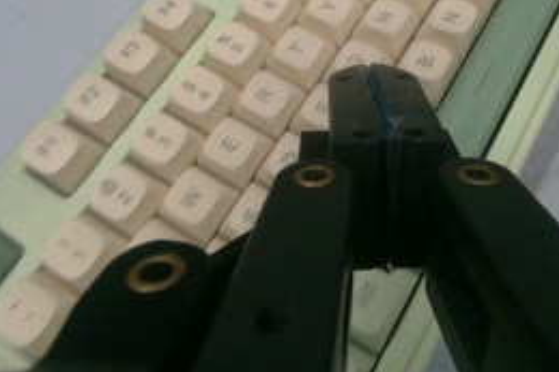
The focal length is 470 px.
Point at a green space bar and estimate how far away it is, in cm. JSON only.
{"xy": [478, 97], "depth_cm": 13.8}
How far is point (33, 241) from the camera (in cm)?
13.6
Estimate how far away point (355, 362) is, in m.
0.114
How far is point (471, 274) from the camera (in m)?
0.067
